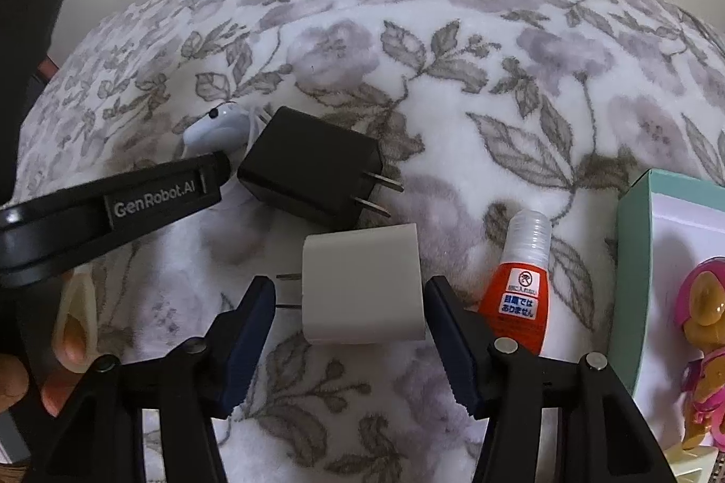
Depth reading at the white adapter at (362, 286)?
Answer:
~10.6 cm
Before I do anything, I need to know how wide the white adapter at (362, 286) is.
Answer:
~4.0 cm
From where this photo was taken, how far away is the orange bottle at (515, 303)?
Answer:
~9.5 cm
